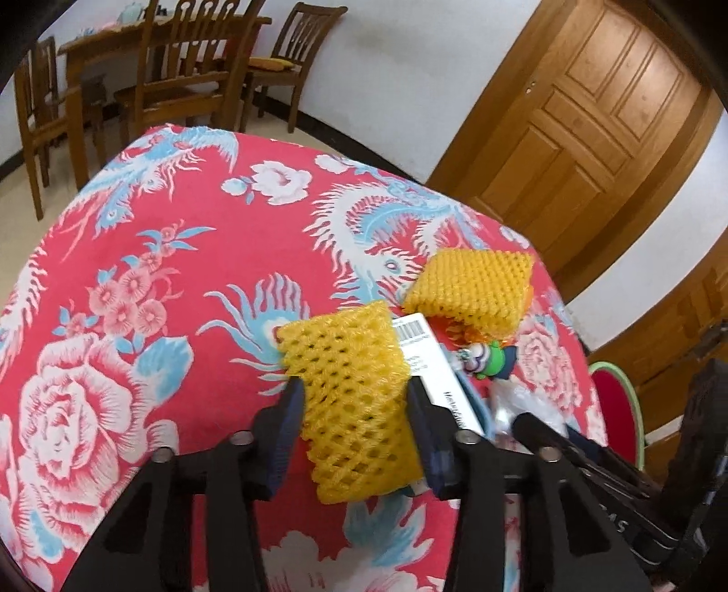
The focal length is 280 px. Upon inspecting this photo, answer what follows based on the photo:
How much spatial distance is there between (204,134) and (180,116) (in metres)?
0.74

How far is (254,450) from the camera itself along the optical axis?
0.231 ft

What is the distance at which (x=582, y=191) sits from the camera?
0.99 m

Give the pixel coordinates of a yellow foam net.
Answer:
(355,387)

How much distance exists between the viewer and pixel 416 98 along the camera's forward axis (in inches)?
43.02

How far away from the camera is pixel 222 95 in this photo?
0.69m

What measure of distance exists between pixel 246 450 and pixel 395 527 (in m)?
0.10

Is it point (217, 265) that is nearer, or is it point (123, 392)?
point (123, 392)

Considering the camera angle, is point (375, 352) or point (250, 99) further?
point (250, 99)

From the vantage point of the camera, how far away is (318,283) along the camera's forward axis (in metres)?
0.18

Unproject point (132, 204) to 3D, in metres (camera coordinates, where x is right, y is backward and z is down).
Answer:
(-0.173, -0.152, -0.083)

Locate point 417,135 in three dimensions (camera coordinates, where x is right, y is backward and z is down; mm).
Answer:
(306, -1220, -909)

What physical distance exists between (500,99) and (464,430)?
56.25 inches

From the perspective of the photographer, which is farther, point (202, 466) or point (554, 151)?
point (554, 151)

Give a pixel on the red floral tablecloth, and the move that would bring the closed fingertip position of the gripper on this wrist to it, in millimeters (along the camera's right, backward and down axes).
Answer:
[150,255], offset (-131, -9, -70)

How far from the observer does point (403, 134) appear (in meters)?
1.26

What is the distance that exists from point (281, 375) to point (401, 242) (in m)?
0.16

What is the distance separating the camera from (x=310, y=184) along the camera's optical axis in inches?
9.40

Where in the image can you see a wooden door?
(578, 123)

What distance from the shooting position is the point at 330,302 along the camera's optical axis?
17.3cm
